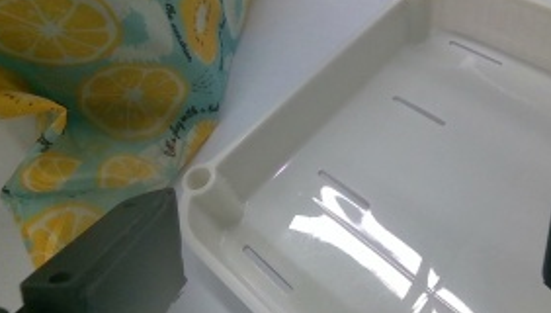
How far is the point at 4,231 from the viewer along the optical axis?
0.888ft

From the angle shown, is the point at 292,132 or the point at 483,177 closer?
the point at 483,177

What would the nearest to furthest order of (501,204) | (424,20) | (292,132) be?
1. (501,204)
2. (292,132)
3. (424,20)

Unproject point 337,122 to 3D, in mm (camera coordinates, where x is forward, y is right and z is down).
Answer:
(243, 36, -19)

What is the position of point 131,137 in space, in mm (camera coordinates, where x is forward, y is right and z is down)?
(236, -75, -9)

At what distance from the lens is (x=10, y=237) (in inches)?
10.51

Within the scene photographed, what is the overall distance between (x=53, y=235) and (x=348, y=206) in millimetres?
142

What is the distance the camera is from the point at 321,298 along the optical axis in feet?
0.632

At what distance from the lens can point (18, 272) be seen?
251 mm

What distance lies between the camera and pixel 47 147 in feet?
0.681

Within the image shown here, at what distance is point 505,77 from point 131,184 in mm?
211

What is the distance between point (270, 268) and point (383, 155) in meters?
0.084

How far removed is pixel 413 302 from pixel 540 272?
0.187 ft

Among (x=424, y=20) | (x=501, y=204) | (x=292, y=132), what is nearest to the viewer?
(x=501, y=204)

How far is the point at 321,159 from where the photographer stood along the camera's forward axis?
0.763ft

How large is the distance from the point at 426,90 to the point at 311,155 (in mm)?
77

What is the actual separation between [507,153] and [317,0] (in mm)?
178

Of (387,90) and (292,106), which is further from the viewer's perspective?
(387,90)

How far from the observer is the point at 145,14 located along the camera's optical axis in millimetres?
200

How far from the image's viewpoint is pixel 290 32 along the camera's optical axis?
0.993 ft

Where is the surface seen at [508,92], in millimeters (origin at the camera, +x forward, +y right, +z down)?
(224, 130, -35)

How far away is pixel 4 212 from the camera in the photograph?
10.98 inches
